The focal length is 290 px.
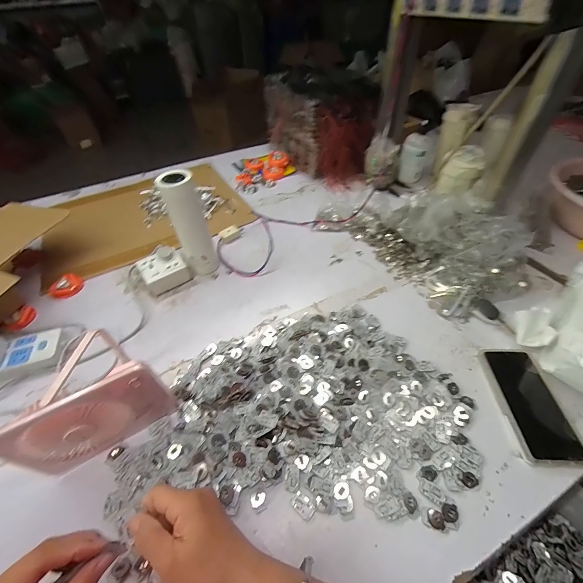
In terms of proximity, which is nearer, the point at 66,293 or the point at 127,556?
the point at 127,556

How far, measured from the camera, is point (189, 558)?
0.241 m

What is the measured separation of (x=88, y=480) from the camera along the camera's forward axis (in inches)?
16.26

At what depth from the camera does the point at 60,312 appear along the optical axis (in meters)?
0.605

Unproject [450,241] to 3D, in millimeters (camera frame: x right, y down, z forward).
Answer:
(335, -104, 606)

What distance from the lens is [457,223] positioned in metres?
0.604

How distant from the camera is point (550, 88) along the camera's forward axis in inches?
18.83

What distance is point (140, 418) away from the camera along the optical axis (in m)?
0.442

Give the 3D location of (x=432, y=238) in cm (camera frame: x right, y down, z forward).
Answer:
(30.3, -11.4, 61.7)

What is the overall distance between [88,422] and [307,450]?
28.3cm

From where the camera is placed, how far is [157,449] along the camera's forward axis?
0.401 meters

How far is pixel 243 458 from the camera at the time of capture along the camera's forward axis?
1.275 ft

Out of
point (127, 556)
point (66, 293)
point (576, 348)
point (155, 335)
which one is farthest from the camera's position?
point (66, 293)

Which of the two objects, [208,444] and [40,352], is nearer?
[208,444]

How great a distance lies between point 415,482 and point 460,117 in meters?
0.865

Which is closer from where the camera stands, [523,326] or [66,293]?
[523,326]

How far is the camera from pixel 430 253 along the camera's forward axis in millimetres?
617

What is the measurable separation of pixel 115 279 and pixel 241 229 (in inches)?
12.49

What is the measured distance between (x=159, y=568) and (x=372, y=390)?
31.6 centimetres

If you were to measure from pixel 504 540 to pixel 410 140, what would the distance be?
0.871 meters

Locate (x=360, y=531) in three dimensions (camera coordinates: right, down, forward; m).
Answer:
(0.082, 0.282, 0.337)

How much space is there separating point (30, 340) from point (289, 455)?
508 millimetres

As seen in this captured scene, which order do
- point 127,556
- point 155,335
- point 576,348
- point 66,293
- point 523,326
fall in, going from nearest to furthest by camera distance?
point 127,556 → point 576,348 → point 523,326 → point 155,335 → point 66,293
